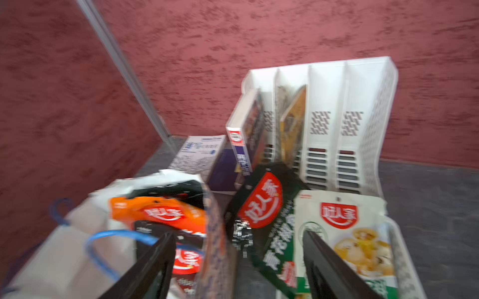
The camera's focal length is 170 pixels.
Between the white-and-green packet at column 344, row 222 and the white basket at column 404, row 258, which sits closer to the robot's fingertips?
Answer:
white-and-green packet
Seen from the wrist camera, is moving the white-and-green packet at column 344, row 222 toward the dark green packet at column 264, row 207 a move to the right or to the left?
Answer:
left
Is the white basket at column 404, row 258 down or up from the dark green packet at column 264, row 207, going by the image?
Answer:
down
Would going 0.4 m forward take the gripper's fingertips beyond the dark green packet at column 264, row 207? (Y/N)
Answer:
Y.
